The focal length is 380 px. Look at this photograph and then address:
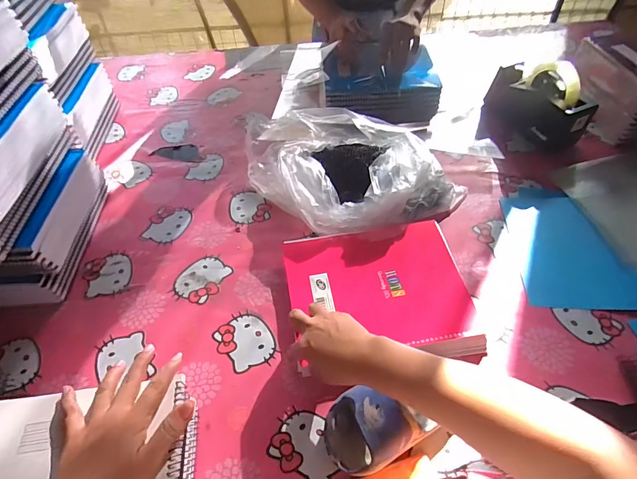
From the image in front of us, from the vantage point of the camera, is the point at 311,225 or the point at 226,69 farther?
the point at 226,69

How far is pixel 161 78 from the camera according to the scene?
979 millimetres

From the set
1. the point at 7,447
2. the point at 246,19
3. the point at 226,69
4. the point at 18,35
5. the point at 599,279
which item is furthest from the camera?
the point at 246,19

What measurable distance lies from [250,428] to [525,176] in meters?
0.668

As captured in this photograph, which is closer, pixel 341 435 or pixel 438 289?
pixel 341 435

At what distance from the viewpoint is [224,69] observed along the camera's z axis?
100.3 centimetres

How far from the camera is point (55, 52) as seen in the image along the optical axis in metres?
0.640

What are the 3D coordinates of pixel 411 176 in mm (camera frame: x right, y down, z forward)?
(149, -101, 604)

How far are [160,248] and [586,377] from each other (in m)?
0.647

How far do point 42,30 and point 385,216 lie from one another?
2.138 feet

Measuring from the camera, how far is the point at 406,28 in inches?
31.03

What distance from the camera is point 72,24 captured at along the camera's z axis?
0.692 meters

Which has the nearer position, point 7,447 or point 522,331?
point 7,447

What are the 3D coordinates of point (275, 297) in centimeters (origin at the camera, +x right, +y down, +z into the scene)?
(-6.4, 8.7, 57.0)

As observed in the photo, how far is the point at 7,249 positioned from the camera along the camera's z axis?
0.484 m

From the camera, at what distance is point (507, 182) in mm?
703

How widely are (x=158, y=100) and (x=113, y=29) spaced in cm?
154.6

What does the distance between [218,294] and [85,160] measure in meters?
0.319

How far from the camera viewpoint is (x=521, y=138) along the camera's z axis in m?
0.753

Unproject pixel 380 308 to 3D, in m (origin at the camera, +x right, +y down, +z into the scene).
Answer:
(0.087, 0.097, 0.530)

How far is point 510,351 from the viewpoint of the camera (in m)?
0.507

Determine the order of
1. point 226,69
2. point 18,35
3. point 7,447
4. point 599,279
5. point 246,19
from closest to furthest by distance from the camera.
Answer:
point 7,447 < point 18,35 < point 599,279 < point 226,69 < point 246,19

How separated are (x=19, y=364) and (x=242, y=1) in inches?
59.63
